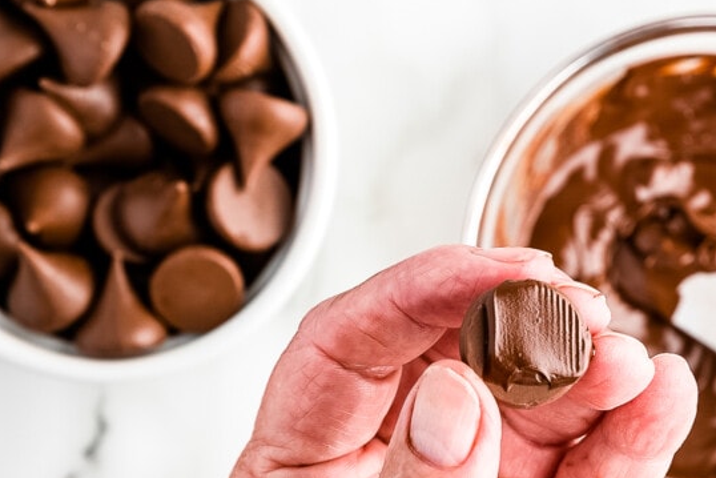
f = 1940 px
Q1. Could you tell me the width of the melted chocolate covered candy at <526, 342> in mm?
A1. roughly 19 mm

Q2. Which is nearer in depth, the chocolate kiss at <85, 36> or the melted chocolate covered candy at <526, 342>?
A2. the melted chocolate covered candy

